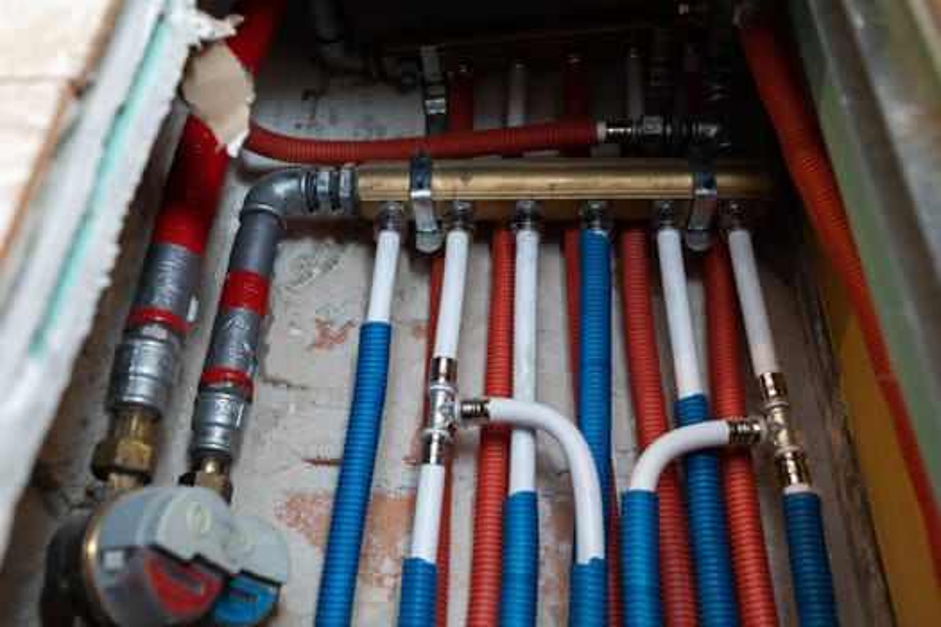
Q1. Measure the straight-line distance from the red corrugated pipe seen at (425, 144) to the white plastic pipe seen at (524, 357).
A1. It's about 8 inches.

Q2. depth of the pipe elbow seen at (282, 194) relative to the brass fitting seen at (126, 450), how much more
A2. About 6 inches.

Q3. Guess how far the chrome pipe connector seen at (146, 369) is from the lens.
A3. Depth: 33 inches.

